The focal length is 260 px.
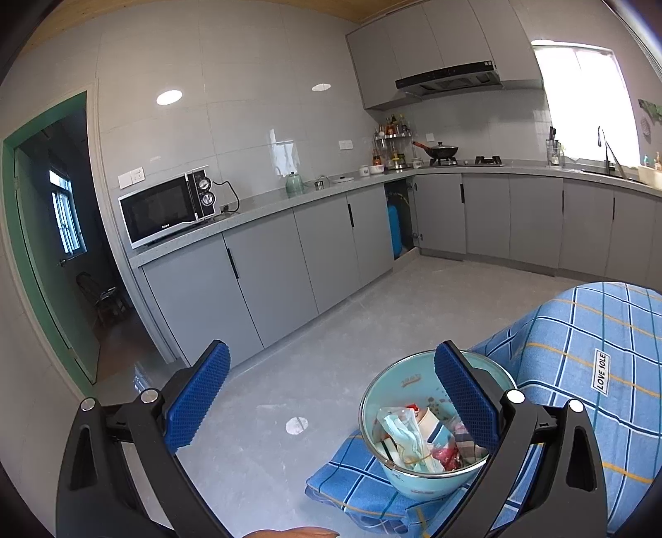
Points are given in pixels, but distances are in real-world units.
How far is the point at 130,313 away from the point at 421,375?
127.07 inches

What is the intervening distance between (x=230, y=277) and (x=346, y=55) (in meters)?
2.546

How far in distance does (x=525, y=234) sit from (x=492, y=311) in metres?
0.721

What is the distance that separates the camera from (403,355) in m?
1.191

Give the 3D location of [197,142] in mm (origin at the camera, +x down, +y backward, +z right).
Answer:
(-852, -1361, -889)

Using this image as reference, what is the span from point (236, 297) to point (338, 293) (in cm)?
68.4

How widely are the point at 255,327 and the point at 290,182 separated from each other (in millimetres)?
1102

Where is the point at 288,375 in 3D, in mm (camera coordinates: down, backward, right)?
(522, -1202, -218)

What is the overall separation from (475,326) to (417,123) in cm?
214.7

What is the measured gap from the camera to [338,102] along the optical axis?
2053 millimetres

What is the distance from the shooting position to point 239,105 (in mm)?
1482

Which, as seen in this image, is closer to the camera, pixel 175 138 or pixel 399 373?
pixel 399 373

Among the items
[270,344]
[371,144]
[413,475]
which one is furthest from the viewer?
[371,144]

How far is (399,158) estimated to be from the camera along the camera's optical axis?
245.6cm

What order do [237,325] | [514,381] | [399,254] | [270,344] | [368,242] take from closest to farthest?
[514,381], [237,325], [270,344], [368,242], [399,254]

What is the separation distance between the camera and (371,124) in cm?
237.5

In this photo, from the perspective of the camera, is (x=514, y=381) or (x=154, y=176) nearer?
(x=514, y=381)

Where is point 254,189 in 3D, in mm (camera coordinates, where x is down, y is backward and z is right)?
(-595, -1712, -554)

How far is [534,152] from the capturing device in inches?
59.86

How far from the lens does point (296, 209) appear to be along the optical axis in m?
1.309

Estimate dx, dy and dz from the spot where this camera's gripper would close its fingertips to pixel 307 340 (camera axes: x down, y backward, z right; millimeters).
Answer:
(365, -1331, -144)

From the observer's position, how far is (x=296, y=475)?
0.689 meters

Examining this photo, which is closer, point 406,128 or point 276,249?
point 276,249

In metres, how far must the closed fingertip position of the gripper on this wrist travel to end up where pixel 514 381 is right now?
0.340

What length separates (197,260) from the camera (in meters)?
1.006

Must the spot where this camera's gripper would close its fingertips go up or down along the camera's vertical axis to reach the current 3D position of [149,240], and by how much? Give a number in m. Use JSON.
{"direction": "up", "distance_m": 0.180}

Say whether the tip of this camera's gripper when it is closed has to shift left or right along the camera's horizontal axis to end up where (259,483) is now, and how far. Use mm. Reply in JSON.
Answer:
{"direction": "left", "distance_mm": 260}
